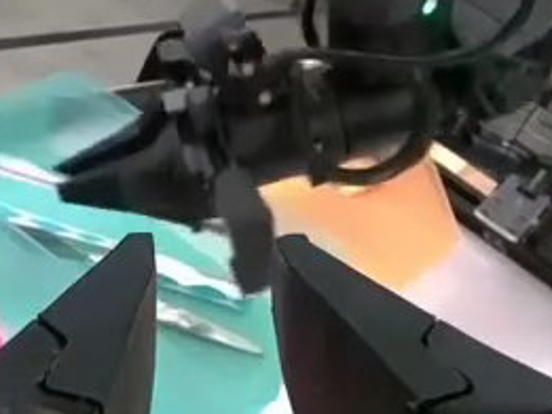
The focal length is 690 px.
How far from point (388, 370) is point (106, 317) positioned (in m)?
0.029

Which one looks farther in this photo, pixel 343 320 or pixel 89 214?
pixel 89 214

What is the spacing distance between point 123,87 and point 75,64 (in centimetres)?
200.0

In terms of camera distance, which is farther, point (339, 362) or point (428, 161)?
point (428, 161)

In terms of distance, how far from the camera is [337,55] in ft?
1.124

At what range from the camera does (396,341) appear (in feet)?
0.244

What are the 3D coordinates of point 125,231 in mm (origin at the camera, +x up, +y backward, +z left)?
(-18, -501, 112)

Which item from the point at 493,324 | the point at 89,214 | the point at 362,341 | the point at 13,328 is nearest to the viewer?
the point at 362,341

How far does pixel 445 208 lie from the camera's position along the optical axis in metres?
0.627

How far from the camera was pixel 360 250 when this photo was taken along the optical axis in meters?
0.605

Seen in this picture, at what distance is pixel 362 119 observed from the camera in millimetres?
365

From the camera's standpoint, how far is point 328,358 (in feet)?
0.276

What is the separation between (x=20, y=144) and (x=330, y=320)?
456mm

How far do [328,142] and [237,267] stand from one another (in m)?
0.083

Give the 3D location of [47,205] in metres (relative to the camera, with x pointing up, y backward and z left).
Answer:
(0.000, -0.476, 0.164)

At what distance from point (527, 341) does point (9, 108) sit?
487mm

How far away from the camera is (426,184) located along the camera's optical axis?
0.677m

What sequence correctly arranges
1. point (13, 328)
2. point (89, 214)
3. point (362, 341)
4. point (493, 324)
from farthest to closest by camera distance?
point (493, 324) > point (89, 214) > point (13, 328) > point (362, 341)

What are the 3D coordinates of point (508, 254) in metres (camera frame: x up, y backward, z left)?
(-0.047, -0.777, -0.237)

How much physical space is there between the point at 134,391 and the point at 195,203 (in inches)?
11.57

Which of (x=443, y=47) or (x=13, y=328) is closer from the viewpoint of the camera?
(x=443, y=47)

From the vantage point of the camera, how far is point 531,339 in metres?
0.667

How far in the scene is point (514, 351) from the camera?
2.077 feet
